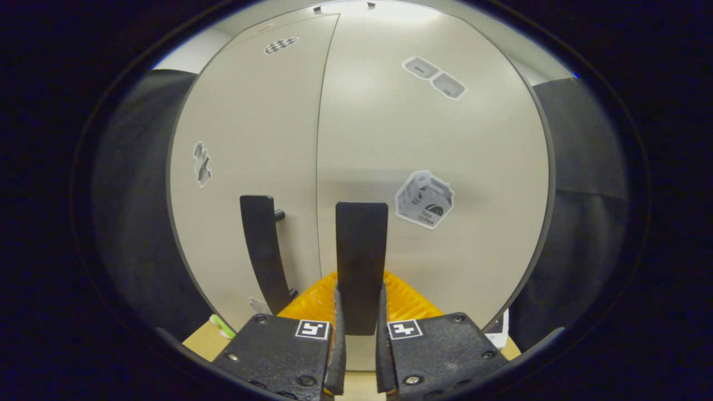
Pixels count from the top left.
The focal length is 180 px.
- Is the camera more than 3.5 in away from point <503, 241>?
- Yep
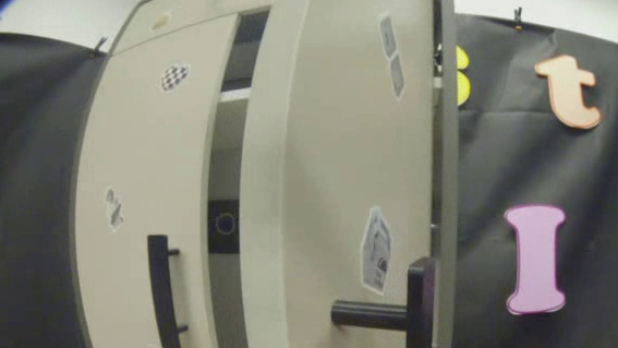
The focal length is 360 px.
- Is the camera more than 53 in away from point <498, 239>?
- Nope
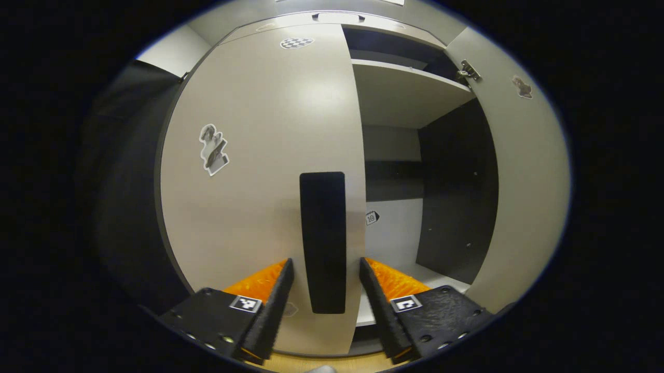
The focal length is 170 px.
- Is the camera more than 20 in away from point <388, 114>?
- Nope
